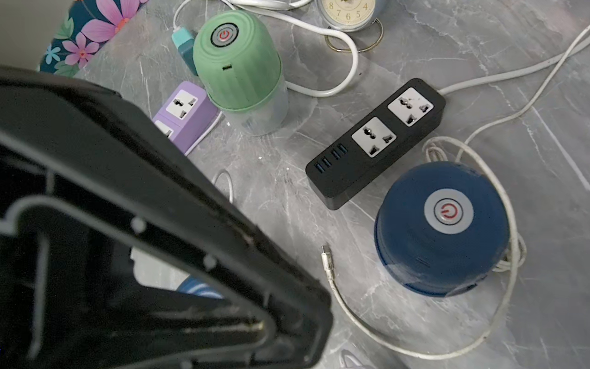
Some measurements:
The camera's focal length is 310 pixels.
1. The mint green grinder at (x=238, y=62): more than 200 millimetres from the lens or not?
Yep.
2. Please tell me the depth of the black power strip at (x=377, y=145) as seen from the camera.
Approx. 330 millimetres.
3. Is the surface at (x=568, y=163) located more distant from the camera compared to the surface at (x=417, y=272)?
Yep.
